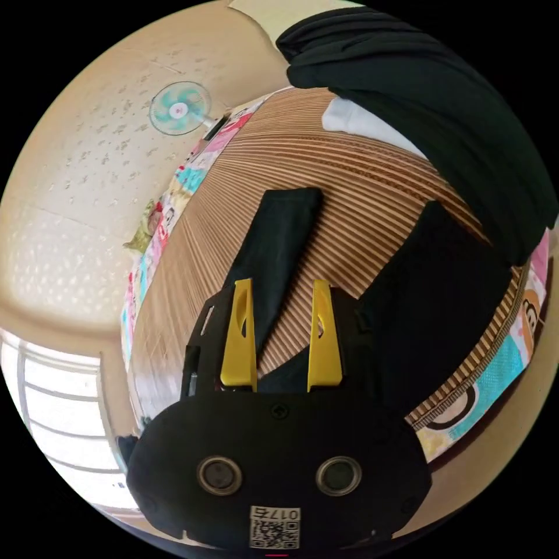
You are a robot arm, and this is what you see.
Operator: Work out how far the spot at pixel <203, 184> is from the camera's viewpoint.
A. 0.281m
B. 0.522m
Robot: B
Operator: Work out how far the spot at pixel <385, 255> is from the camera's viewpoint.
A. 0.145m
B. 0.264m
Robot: A
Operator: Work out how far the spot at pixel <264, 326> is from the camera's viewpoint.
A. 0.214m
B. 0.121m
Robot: A
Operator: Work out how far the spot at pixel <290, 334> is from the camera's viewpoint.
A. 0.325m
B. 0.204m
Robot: B
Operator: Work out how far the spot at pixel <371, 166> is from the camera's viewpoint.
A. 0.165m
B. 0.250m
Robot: A
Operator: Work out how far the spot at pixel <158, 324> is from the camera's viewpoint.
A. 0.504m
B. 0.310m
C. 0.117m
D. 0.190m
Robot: A
